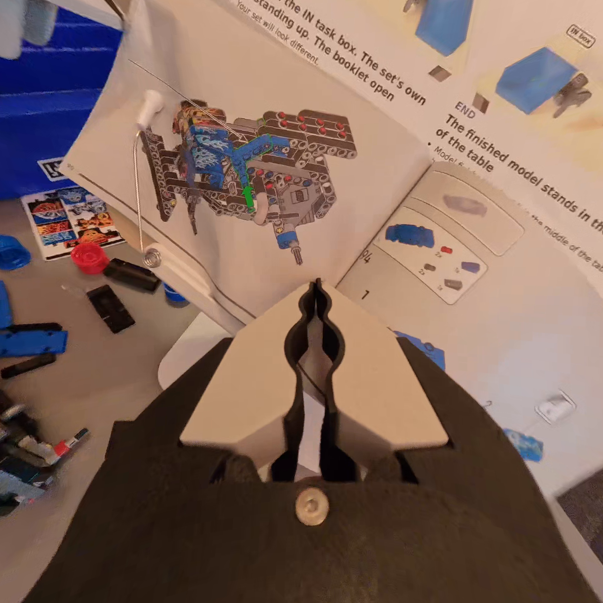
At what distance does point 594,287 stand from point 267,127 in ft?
0.60

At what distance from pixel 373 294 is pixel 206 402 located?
0.09 metres

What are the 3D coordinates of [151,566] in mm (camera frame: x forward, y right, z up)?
(42, -22, -40)

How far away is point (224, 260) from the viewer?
6.30 inches

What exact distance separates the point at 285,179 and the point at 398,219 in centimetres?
6.2

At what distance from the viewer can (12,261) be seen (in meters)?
0.32

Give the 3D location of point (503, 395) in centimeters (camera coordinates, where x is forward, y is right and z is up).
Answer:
(13.2, 10.0, -4.6)

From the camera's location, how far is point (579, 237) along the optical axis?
13.0 centimetres

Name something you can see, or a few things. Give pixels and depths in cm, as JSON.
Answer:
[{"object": "booklet", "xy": [270, 229], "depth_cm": 15.3}, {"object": "blue bin", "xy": [33, 95], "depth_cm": 43.5}, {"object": "half-built model", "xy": [4, 459], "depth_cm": 20.3}]

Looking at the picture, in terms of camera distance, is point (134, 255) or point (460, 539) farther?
point (134, 255)

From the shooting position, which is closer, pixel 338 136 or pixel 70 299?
pixel 338 136

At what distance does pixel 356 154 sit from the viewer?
14.3cm

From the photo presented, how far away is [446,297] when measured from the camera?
0.421 ft

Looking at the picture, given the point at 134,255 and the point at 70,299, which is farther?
the point at 134,255

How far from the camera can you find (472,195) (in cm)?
12.7

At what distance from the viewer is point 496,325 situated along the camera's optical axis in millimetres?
126

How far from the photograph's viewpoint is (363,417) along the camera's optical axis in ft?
0.22

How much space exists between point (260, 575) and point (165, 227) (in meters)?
0.18
